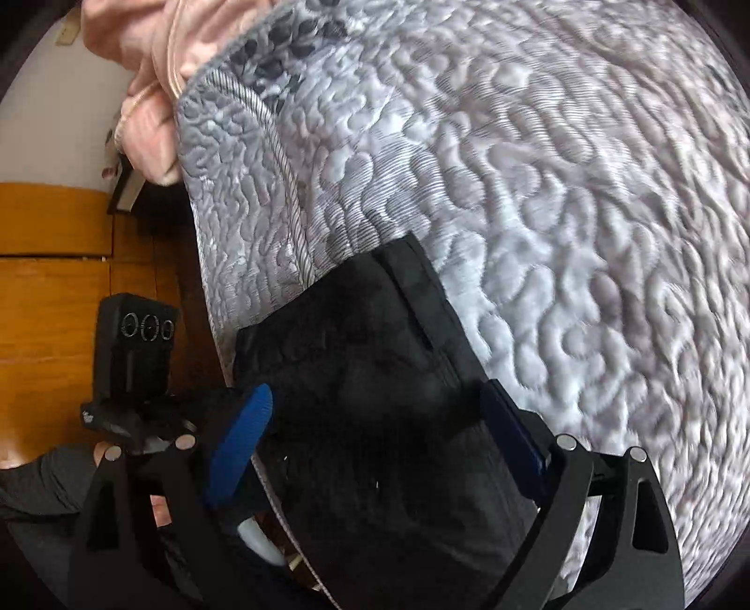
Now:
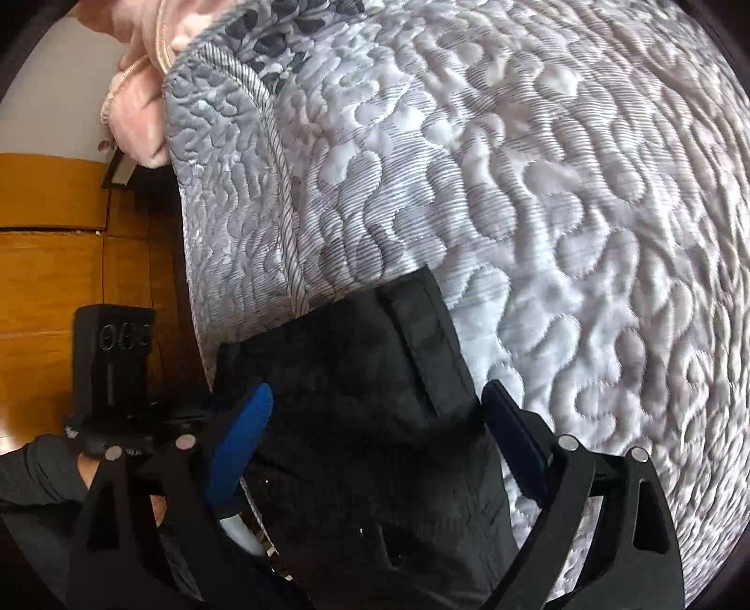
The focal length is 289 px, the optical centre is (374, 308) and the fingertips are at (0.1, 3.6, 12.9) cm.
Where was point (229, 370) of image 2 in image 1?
[246, 353]
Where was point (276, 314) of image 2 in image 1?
[290, 298]
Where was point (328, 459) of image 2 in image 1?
[343, 421]
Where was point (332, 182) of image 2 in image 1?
[333, 180]
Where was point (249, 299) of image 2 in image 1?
[264, 292]
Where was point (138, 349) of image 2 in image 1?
[159, 342]
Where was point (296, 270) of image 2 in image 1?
[307, 259]
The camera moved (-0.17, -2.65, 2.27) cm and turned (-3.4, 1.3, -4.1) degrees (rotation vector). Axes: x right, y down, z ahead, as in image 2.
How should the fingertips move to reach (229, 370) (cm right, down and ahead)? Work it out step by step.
Match in image 1: (246, 353)
Lens distortion: too large to triangulate
Depth ≈ 15.4 cm
Right of the camera ≈ -8.7 cm
Down from the camera ≈ 3.7 cm
From the fingertips = (right, down, depth) - fingertips = (-8.7, 3.7, 15.4) - (0.1, 3.6, 12.9) = (-8.8, 0.1, 2.5) cm
Between the fingers? no
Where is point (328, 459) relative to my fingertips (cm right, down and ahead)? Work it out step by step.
Match in image 1: (343, 421)
Lens distortion: too large to triangulate
Depth ≈ 12.7 cm
Right of the camera ≈ -2.3 cm
Down from the camera ≈ 7.4 cm
From the fingertips = (right, down, depth) - fingertips = (-2.3, 7.4, 12.7) - (0.1, 3.6, 12.9) = (-2.4, 3.8, -0.2) cm
Between the fingers? no
